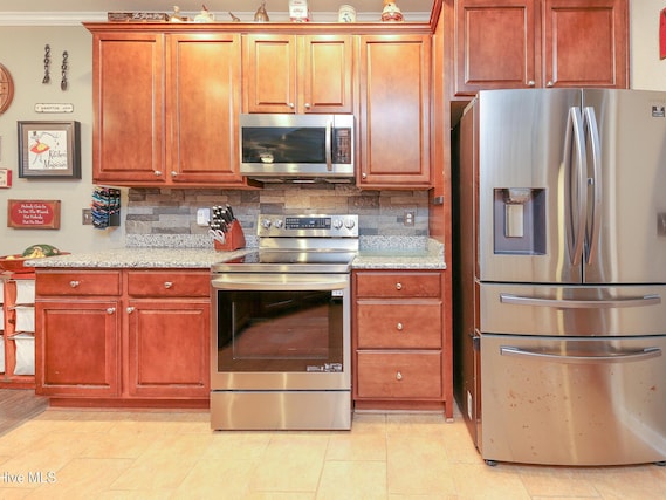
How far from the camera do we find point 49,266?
233cm

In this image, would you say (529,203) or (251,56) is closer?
(529,203)

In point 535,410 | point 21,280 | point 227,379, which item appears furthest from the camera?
point 21,280

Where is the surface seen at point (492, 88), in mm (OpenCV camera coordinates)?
(833, -846, 2308)

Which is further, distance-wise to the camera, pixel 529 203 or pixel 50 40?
pixel 50 40

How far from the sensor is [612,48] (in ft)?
7.47

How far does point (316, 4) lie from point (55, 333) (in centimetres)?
259

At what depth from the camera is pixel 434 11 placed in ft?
8.08

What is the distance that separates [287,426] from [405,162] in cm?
166

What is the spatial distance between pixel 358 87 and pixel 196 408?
83.5 inches

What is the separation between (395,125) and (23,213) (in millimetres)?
2660

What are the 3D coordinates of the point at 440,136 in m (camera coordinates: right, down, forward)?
(0.60, -0.63, 2.45)

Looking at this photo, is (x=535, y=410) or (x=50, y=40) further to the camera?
(x=50, y=40)

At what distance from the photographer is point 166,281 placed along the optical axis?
2.35 metres

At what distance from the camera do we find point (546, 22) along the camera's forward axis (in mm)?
2283

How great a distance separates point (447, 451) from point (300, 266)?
1.12m

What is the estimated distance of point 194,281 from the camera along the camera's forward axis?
235 centimetres

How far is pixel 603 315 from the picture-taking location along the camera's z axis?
1896mm

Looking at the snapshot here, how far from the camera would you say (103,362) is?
7.77 feet

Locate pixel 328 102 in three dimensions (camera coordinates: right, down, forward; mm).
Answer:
(-29, -906, 2689)

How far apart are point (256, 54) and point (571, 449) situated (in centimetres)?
266

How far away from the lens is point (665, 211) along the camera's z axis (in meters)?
1.90

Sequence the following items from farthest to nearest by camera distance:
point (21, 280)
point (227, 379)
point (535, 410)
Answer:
point (21, 280), point (227, 379), point (535, 410)
